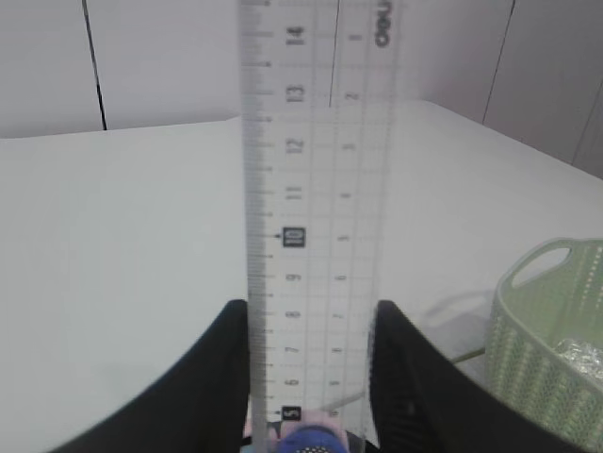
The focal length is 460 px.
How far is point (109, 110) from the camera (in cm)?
74.5
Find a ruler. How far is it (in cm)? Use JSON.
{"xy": [318, 58], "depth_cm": 9.1}
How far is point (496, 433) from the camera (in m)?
0.07
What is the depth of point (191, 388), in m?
0.08
